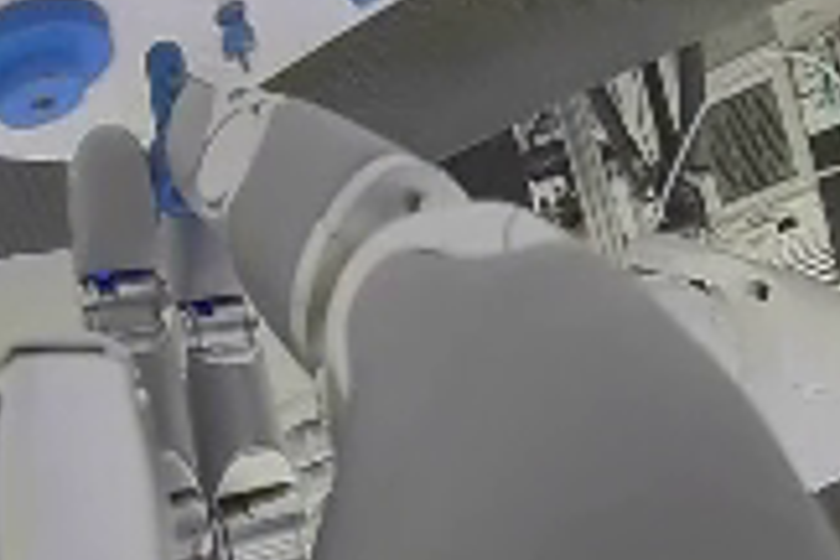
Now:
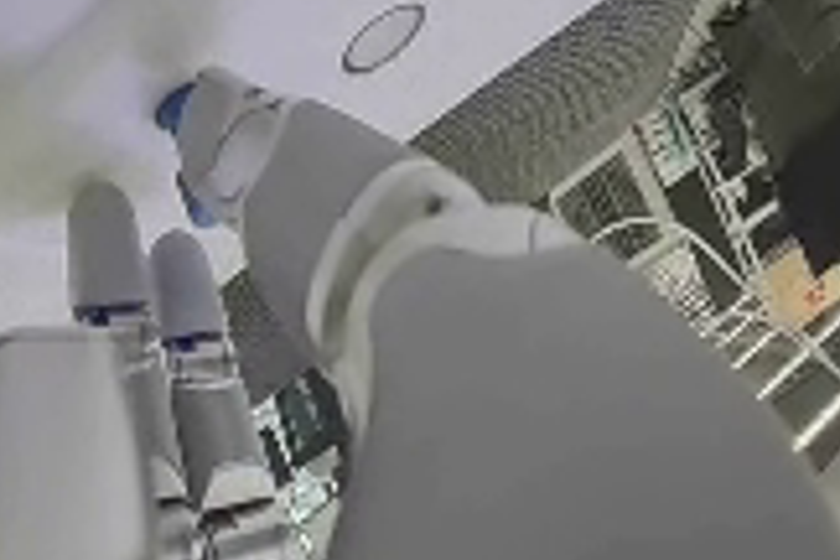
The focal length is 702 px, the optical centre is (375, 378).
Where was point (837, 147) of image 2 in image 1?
out of view
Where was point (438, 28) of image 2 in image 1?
out of view
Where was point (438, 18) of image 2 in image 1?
out of view
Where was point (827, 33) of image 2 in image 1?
out of view
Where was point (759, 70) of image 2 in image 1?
out of view
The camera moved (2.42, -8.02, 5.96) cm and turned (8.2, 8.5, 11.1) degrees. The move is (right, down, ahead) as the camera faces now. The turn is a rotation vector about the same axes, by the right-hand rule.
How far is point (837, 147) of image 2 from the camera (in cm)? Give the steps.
Match in image 1: out of view, so can't triangulate
Depth ≈ 205.8 cm
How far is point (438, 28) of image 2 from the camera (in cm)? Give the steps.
Match in image 1: out of view, so can't triangulate
Depth ≈ 16.9 cm
